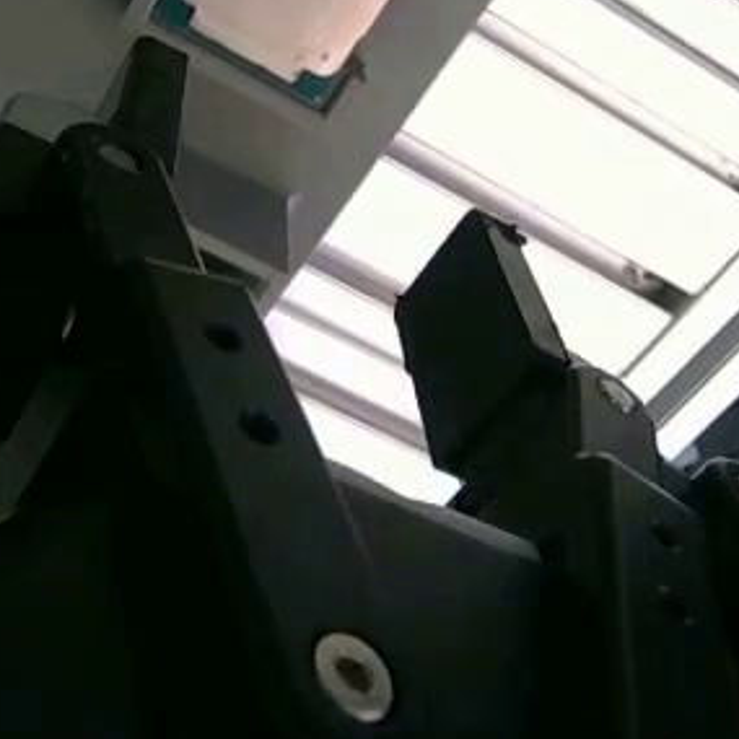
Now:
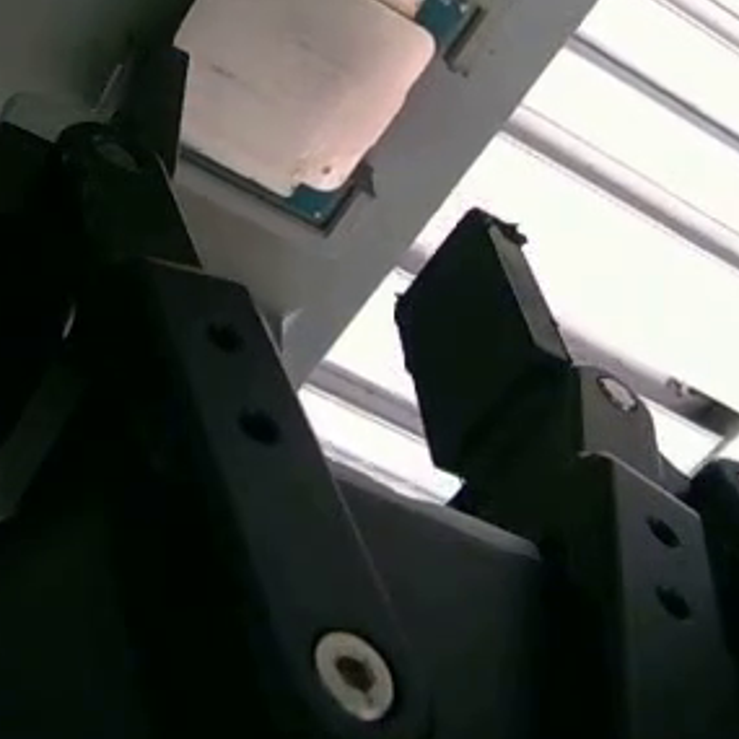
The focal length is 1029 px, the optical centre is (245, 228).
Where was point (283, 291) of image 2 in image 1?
[286, 174]
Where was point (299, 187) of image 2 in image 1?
[301, 73]
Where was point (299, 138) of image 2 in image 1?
[301, 29]
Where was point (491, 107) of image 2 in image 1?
[463, 10]
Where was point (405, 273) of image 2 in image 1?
[393, 161]
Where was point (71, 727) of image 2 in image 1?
on the gripper
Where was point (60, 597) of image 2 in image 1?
on the gripper
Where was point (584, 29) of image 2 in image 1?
out of view
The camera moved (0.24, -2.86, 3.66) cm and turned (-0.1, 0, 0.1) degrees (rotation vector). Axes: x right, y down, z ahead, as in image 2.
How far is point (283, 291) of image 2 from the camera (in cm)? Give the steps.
Match in image 1: (286, 174)
Lens distortion: small
Corrected for the turn = (286, 174) rotated by (0.1, 0, -0.1) degrees = (286, 172)
Disparity in y = 172 - 291 = -119 px
Pixels from centre = 172 - 228 = -56 px
Depth = (focal length · move down - pixels from centre · move ahead) / disparity = (1029 · (-2.86) - (-56) · 3.66) / (-119) = (-2942.94 - (-204.96)) / (-119) = -2737.98 / (-119) = 23.0 cm
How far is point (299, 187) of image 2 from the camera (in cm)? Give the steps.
Match in image 1: (301, 73)
Lens distortion: small
Corrected for the turn = (301, 73) rotated by (0.1, 0, -0.1) degrees = (301, 71)
Disparity in y = 71 - 187 = -116 px
Pixels from centre = 71 - 228 = -157 px
Depth = (focal length · move down - pixels from centre · move ahead) / disparity = (1029 · (-2.86) - (-157) · 3.66) / (-116) = (-2942.94 - (-574.62)) / (-116) = -2368.32 / (-116) = 20.4 cm
